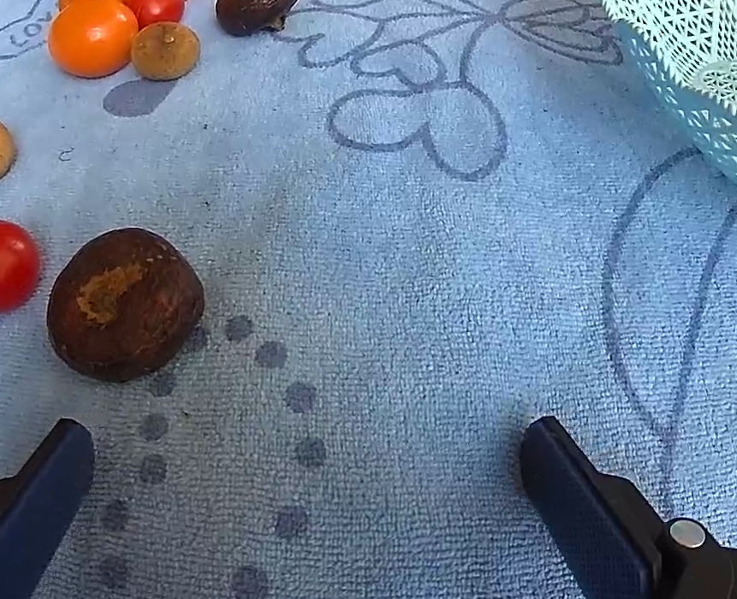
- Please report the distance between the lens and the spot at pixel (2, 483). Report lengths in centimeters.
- Roughly 7.2 cm from the viewpoint.
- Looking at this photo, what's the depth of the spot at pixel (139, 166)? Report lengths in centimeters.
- 16.1 cm.
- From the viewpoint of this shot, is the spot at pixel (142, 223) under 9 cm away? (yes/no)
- No
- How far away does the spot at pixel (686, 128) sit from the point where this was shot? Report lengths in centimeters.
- Its depth is about 13.9 cm.
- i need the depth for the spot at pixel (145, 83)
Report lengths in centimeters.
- Approximately 18.8 cm.
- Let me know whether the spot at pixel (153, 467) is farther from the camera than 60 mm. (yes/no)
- Yes
